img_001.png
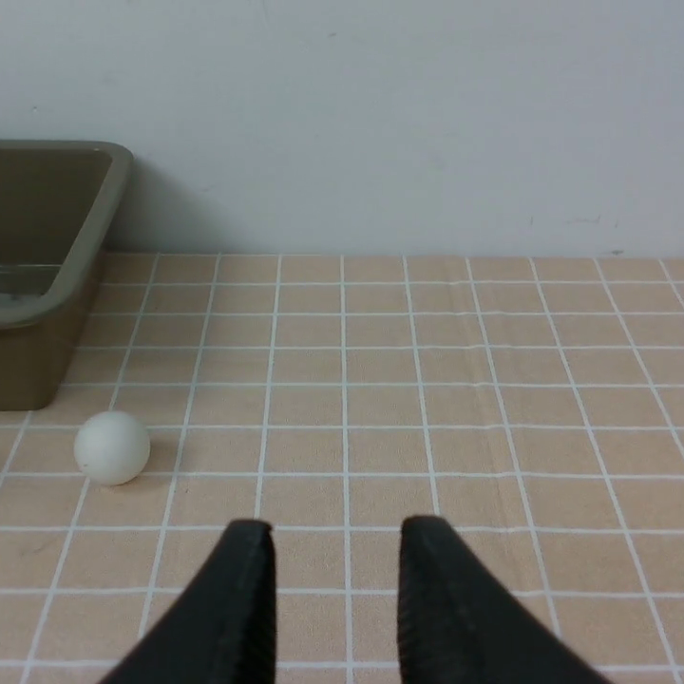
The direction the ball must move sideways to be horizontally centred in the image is right.
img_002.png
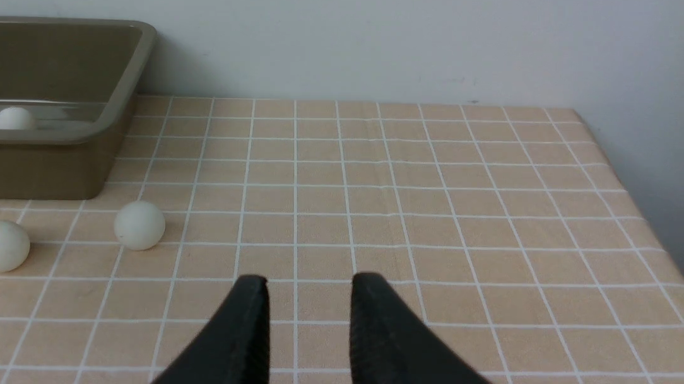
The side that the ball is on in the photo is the left.
